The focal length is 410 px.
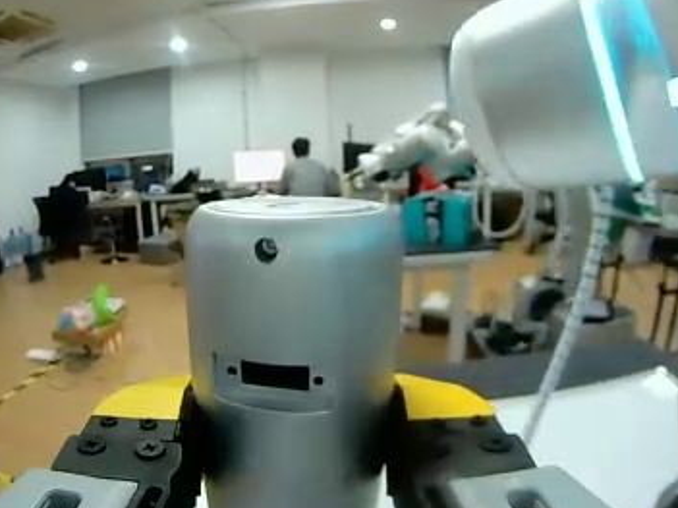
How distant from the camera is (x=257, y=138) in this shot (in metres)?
4.677

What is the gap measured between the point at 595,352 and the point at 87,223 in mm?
5330

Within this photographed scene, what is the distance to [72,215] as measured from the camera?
440.1cm

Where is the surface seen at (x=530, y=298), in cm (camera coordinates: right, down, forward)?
(107.4, 27.2, 212.3)

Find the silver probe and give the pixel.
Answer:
(292, 344)

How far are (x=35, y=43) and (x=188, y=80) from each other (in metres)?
1.987

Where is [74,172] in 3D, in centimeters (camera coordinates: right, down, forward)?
(-349.6, -99.6, 453.2)

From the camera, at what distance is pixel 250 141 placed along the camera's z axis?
4665 mm

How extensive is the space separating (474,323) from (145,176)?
4.139 metres

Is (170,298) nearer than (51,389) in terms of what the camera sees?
No

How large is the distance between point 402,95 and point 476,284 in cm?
259.2

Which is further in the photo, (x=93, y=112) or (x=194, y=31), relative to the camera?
(x=93, y=112)

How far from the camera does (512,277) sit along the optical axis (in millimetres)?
3357

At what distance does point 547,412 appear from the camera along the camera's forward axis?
42.5 centimetres

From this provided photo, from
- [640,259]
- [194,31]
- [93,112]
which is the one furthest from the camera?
[93,112]

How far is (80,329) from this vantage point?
77.33 inches

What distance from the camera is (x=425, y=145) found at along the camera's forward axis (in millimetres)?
1379

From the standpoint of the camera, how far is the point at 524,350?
199.1cm
